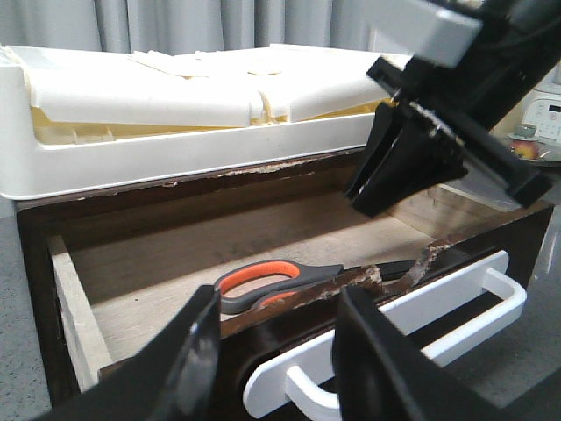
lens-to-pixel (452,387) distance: 66 mm
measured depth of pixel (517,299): 253 mm
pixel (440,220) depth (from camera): 390 mm
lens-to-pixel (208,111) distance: 284 mm
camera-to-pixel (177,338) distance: 82 mm
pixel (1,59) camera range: 250 mm
